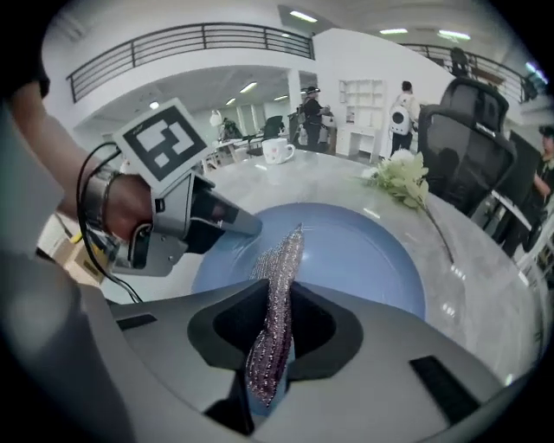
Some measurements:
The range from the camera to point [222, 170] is 55cm.
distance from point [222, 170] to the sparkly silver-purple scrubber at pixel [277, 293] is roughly 59cm
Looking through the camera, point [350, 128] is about 265cm away.
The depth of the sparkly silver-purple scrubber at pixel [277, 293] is 9cm.
